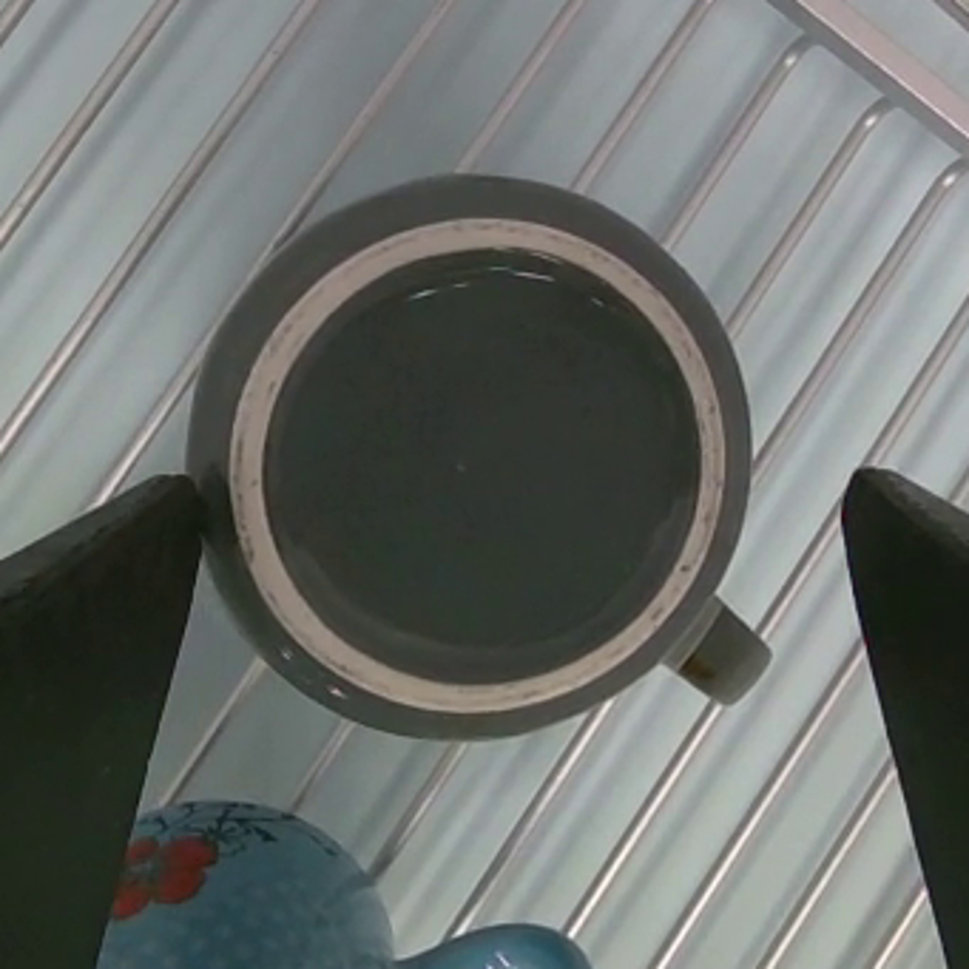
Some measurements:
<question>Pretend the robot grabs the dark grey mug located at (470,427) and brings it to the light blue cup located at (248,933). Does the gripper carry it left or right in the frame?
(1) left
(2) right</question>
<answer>(1) left</answer>
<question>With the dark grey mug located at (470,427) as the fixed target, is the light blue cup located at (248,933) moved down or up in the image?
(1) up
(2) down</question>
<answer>(1) up</answer>
